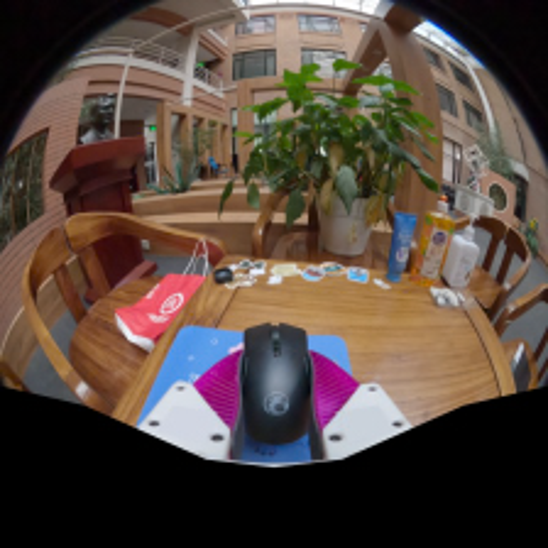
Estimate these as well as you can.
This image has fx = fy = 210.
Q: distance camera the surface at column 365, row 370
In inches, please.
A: It's roughly 10.1 in from the lens.
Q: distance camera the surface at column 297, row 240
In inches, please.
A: It's roughly 44.1 in from the lens.
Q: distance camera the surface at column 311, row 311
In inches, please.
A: It's roughly 14.5 in from the lens.
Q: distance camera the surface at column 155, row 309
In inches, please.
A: It's roughly 22.3 in from the lens.
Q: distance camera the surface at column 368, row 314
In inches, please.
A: It's roughly 14.1 in from the lens.
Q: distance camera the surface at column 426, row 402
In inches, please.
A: It's roughly 7.4 in from the lens.
